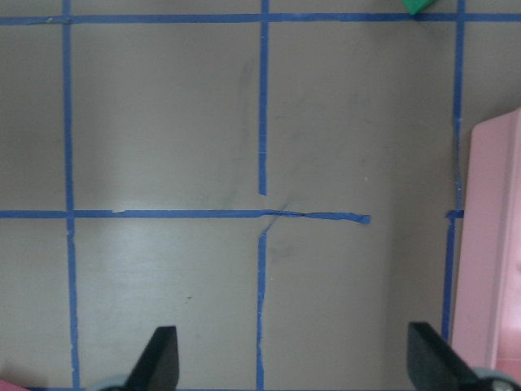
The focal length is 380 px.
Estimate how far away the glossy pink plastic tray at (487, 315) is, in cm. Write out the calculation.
True size ~ 26.6 cm
Opposite edges: (486, 121), (486, 366)
Size in pixels = 366 - 121 = 245 px
Depth = focal length * true size / size in pixels = 380 * 26.6 / 245 = 41.3 cm
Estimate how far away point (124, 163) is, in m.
0.469
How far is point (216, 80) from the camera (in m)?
0.458
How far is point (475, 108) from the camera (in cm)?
45.7
